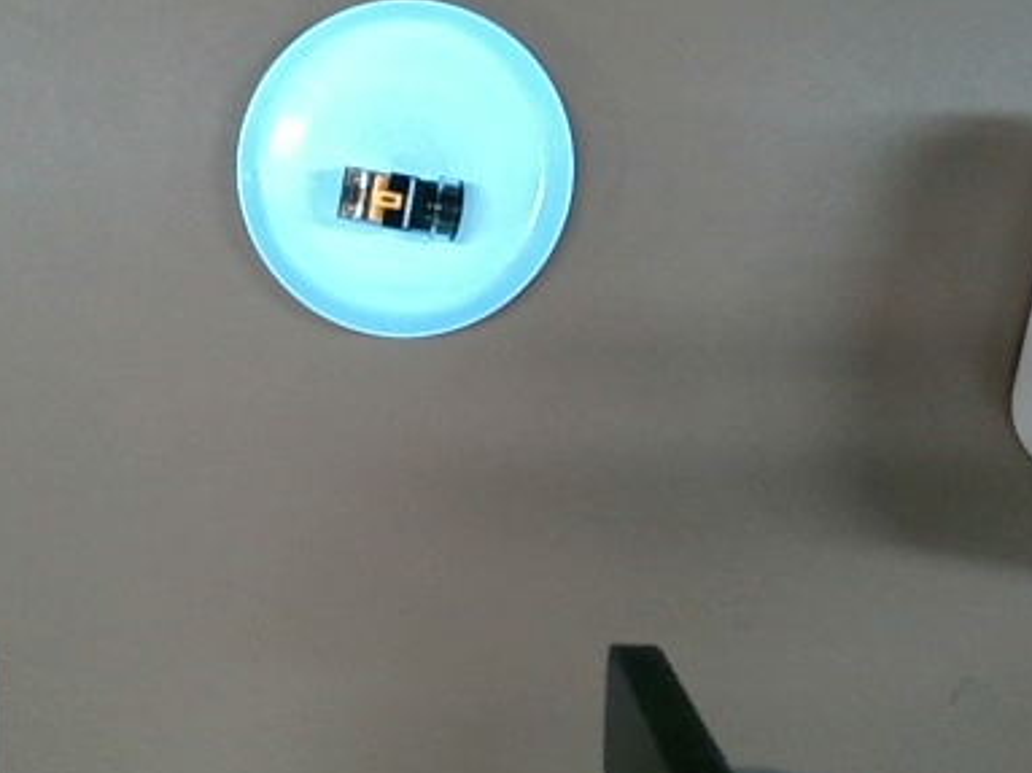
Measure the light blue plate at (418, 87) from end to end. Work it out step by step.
Real size ≈ 18.5 cm
Endpoints: (405, 1), (405, 335)
Apparent size = 335 - 1 = 334 px
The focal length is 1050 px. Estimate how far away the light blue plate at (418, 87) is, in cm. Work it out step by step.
Depth = focal length × real size / apparent size = 1050 × 18.5 / 334 = 58.2 cm
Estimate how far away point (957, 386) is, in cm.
60.3
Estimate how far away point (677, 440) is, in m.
0.61
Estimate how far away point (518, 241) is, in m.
0.59
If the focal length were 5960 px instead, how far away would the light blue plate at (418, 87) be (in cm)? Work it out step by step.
Depth = focal length × real size / apparent size = 5960 × 18.5 / 334 = 330.1 cm
